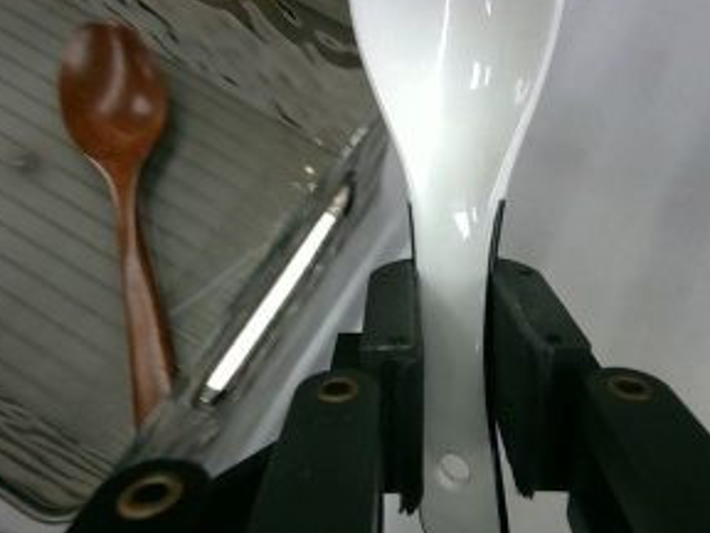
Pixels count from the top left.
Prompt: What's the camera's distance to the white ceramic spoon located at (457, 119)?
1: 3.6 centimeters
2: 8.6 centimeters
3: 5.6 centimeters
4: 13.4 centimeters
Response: 2

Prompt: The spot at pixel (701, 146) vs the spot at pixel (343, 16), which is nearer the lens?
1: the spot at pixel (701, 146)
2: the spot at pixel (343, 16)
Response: 2

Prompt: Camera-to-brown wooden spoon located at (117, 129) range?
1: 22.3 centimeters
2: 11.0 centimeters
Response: 1

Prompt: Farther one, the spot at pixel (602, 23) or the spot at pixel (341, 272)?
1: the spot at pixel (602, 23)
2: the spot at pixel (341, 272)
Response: 1

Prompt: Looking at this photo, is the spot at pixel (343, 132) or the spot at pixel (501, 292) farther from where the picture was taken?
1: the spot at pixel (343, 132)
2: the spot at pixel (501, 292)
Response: 1

